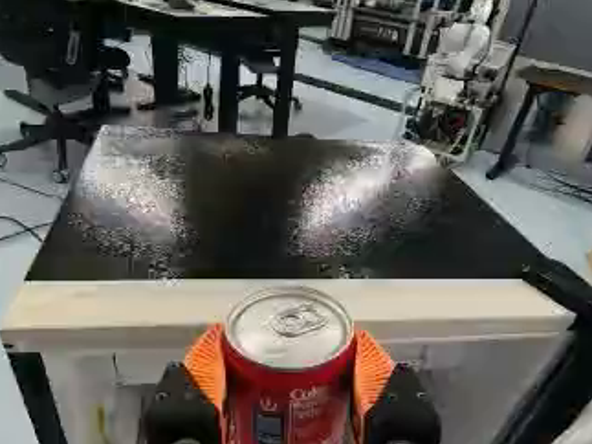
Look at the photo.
Could you estimate how far the black-topped fridge near (255, 211) is from the camera? [mm]
452 mm
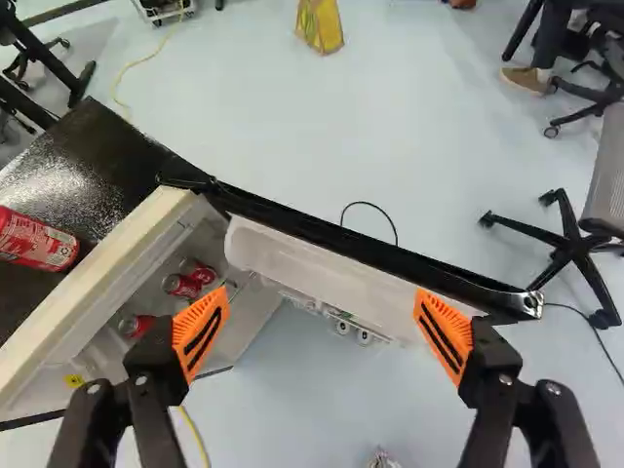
Could you estimate how far the office chair near (571, 243) is from the camera? [mm]
911 mm
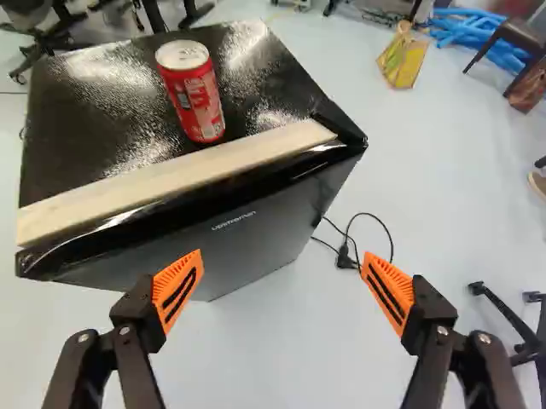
Could you estimate how far the red drink can near (197, 97) is from the camera? [mm]
233 mm
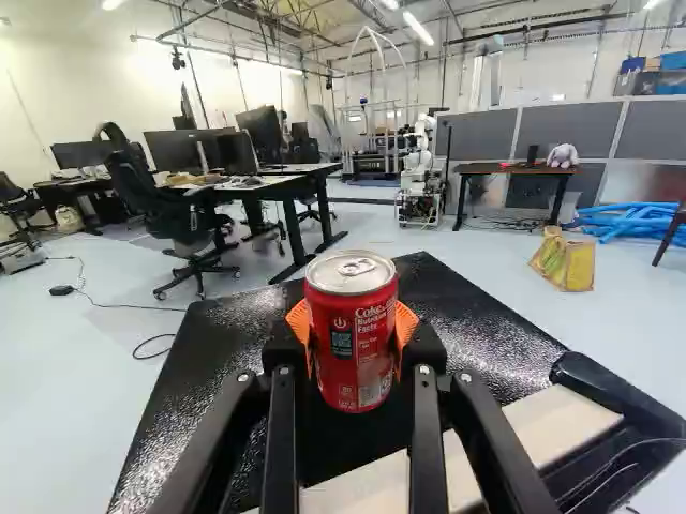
Could you estimate how far the red cylindrical metal can near (353, 359) is from the camera? [mm]
160 mm
